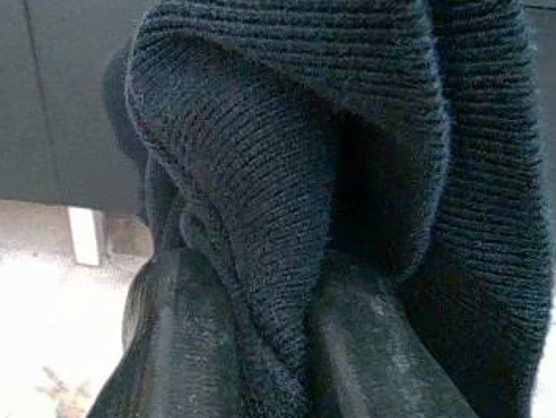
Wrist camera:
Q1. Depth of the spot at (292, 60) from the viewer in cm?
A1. 6.8 cm

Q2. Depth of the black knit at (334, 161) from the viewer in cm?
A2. 7.9 cm

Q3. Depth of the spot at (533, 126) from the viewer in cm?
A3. 7.2 cm

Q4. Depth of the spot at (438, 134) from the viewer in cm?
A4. 7.0 cm

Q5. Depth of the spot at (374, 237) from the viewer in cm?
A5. 8.6 cm

